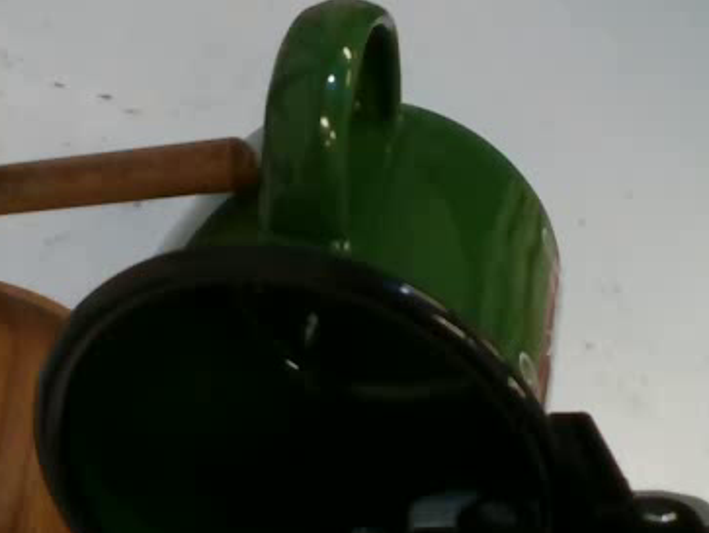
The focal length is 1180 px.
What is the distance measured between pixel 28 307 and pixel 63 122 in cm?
9.6

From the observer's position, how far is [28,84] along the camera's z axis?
451 millimetres

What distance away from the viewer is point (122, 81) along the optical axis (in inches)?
18.35

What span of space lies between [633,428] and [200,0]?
0.838ft

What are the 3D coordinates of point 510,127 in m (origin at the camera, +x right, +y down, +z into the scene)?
(0.067, -0.060, 0.510)

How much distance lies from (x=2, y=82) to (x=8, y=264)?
9.0cm

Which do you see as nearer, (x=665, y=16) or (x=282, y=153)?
(x=282, y=153)

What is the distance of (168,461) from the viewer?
0.683 feet

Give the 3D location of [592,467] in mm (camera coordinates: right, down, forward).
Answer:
(32, 27, 159)

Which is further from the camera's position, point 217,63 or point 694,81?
point 694,81

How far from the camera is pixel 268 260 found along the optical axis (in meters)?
0.151

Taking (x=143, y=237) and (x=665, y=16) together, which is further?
(x=665, y=16)

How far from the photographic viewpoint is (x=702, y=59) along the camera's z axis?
0.580m

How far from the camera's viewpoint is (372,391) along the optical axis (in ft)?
0.731

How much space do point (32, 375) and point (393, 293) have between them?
23.9 cm

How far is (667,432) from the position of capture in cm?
42.2

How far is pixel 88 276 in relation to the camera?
0.401 meters

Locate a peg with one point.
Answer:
(96, 174)
